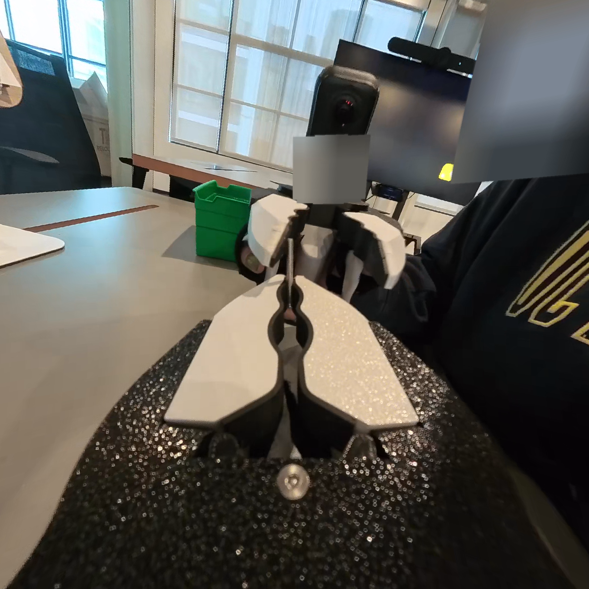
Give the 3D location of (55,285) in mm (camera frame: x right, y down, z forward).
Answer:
(-249, -9, 273)

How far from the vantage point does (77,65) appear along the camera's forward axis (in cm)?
338.0

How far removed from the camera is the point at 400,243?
135mm

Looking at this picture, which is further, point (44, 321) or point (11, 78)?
point (11, 78)

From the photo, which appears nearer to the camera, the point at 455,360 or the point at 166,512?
the point at 166,512

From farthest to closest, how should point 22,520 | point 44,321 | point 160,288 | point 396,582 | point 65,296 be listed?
point 160,288, point 65,296, point 44,321, point 22,520, point 396,582

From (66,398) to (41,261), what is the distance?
0.755 feet

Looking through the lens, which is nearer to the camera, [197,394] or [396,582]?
[396,582]

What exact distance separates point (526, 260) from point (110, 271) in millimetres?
444

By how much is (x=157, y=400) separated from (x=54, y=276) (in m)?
0.318

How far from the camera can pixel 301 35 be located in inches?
129.12

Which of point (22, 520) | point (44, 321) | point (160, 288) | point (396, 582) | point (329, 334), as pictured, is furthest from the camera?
point (160, 288)

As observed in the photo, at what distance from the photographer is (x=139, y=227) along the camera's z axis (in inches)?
19.61

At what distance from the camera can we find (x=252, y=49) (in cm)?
336.9

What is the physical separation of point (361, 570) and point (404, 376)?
4.5cm

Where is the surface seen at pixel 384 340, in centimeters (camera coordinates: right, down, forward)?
(3.0, 1.5, 8.9)

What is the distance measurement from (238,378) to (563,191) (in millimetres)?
312

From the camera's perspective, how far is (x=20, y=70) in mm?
910

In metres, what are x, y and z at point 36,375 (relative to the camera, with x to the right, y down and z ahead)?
(-0.175, 0.055, 0.177)

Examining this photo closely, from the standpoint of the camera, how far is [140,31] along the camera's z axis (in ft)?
10.277

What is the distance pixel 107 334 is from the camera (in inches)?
8.98

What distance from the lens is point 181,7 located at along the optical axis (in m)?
3.240

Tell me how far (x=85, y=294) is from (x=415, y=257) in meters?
0.404
